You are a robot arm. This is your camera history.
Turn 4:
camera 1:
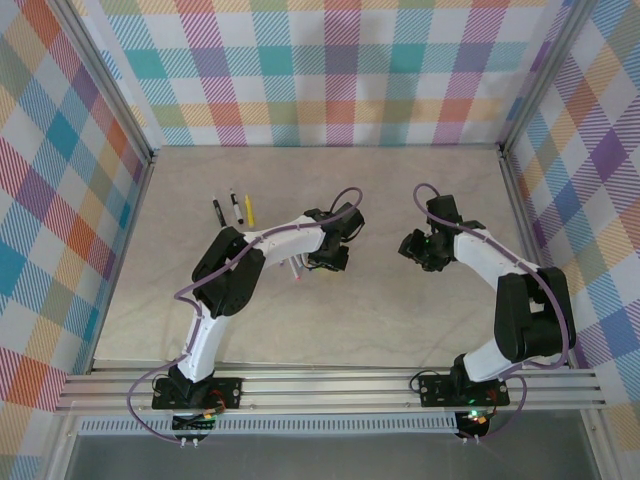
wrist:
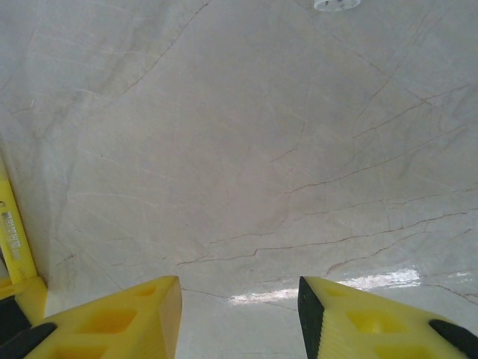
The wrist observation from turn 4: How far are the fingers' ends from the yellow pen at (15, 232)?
20.0 cm
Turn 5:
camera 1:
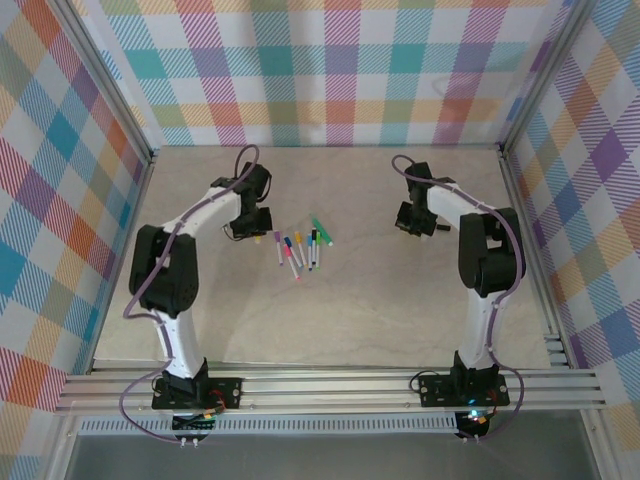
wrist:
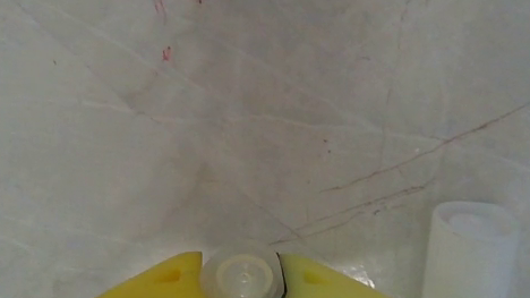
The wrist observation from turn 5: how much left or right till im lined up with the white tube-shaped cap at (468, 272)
4.5 cm to the right
